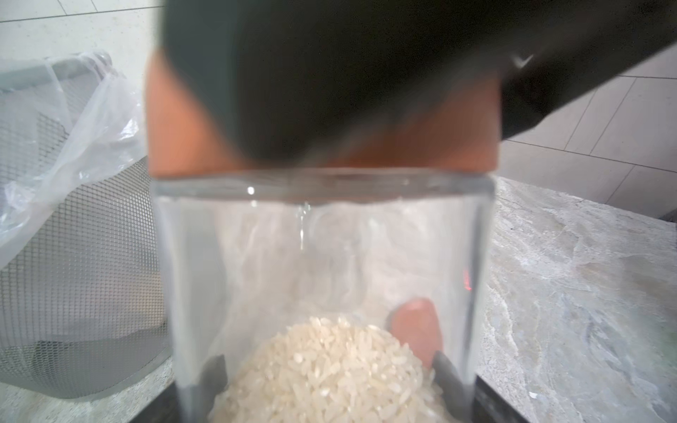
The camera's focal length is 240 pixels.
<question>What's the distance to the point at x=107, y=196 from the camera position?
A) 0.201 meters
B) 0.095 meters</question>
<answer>A</answer>
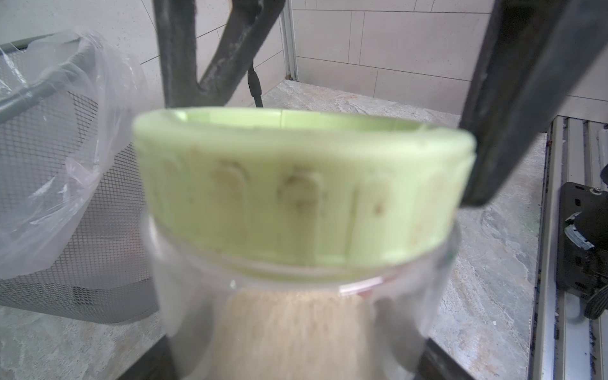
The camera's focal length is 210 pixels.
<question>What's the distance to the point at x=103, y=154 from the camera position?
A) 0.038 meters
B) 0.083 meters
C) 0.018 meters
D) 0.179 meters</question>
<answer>D</answer>
